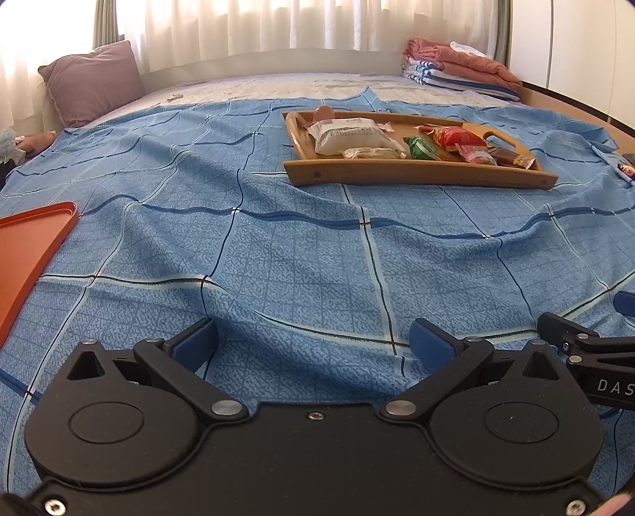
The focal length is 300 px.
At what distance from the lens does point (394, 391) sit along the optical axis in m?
0.119

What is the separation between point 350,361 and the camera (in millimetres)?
128

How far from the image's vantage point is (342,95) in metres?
0.789

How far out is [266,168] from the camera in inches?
12.39

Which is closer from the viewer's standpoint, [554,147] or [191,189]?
[191,189]

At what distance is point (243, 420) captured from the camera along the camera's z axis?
0.056 meters

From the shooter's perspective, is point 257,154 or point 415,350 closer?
point 415,350

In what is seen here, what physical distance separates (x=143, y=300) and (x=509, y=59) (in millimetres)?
1922

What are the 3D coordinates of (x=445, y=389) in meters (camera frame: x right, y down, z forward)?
(0.033, 0.035, 0.064)

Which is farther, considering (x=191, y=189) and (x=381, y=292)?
(x=191, y=189)

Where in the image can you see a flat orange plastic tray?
(28, 254)

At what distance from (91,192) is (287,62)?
143.4cm

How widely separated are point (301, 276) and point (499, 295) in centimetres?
13.0

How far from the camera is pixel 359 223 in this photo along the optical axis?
22.6 centimetres

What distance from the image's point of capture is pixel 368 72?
56.18 inches

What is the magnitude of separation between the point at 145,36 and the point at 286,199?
69.03 inches

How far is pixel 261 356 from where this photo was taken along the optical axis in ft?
0.434

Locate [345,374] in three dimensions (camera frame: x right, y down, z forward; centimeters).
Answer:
(1.3, 5.5, 12.2)
